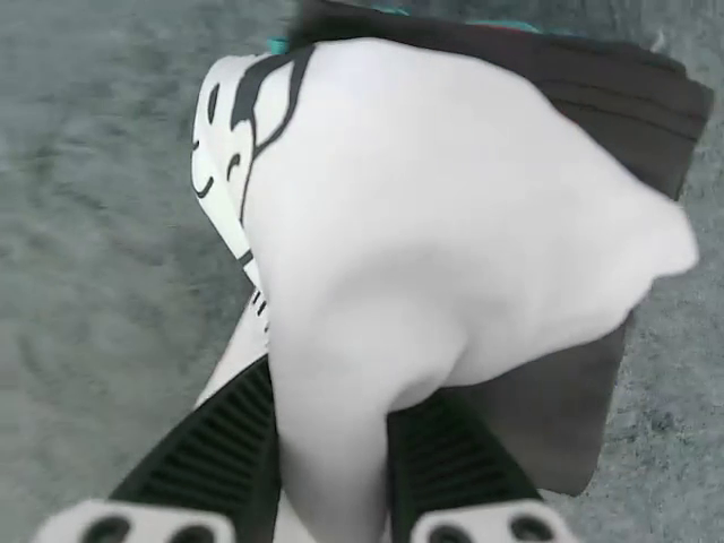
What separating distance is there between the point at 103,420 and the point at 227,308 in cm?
8.4

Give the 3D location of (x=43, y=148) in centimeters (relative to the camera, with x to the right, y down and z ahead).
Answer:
(-15.5, -5.8, 23.9)

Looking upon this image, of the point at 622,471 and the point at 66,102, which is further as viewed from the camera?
the point at 622,471

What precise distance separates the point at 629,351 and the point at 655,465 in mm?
71

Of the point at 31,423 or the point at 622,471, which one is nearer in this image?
the point at 31,423

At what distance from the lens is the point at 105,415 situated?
25.7cm

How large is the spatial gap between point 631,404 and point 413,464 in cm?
24.5

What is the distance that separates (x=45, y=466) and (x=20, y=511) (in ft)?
0.095

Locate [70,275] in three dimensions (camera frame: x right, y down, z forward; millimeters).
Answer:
(-146, 2, 247)

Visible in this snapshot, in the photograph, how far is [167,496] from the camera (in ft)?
0.260

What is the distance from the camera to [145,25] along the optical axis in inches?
9.36

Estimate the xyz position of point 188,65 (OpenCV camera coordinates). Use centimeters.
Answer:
(-8.7, -9.8, 24.1)

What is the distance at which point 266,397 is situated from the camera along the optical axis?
4.13 inches

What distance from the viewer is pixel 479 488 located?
0.275 feet

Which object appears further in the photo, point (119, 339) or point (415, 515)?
point (119, 339)

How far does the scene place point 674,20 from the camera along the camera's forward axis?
264mm

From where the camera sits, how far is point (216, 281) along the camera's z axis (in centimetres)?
25.5

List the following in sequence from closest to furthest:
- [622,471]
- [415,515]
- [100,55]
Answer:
[415,515], [100,55], [622,471]

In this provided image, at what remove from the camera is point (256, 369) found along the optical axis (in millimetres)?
113

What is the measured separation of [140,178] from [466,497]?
222 mm

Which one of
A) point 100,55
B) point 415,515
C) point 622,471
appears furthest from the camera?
point 622,471

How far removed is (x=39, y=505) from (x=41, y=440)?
35 mm

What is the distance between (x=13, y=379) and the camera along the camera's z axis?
0.250 m
